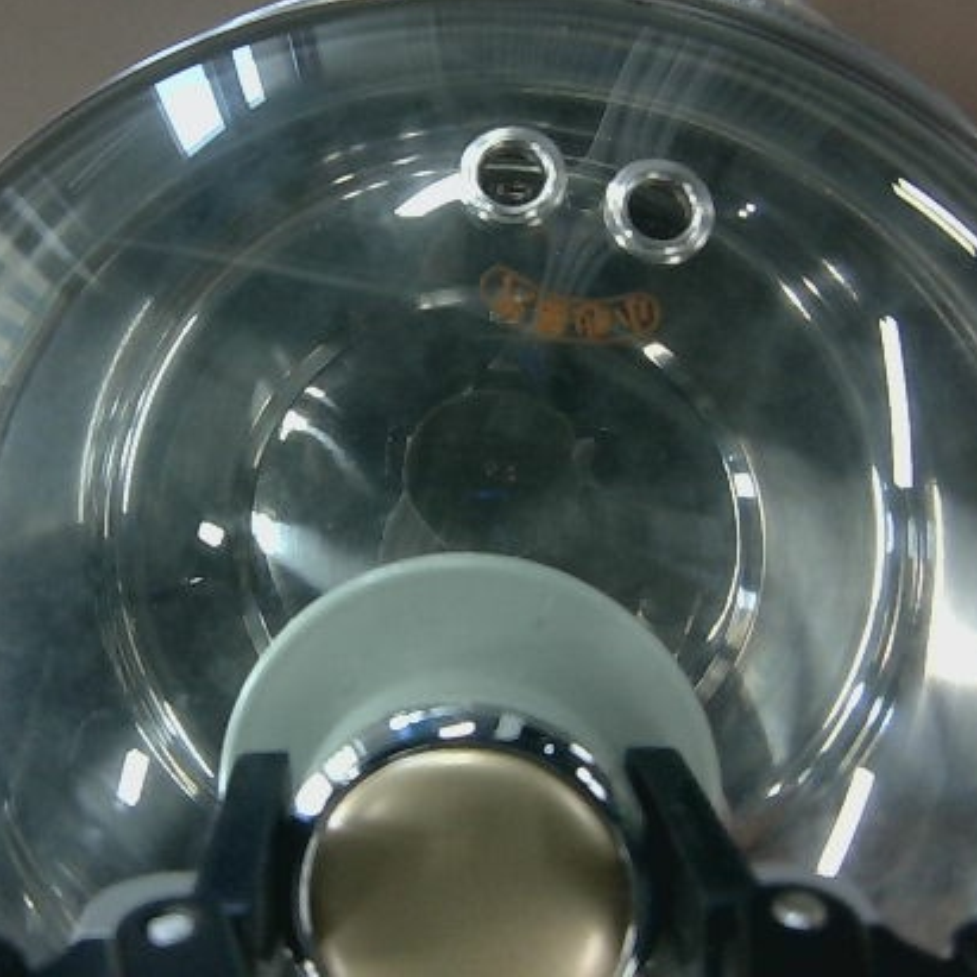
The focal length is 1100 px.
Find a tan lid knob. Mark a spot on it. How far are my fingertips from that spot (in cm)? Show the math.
Where the fingertips would meet: at (454, 812), depth ≈ 16.0 cm
Tan lid knob: at (474, 883), depth ≈ 13.1 cm
Forward = object depth − fingertip depth = 13.1 − 16.0 = -2.9 cm
Right of the fingertips ≈ 0.0 cm
Down from the fingertips ≈ -0.2 cm
Straight-line distance = √(forward² + right² + down²) = √((-2.9)² + 0.0² + (-0.2)²) = 2.9 cm
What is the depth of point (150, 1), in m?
0.316
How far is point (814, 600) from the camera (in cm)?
24.7
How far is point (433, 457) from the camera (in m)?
0.276
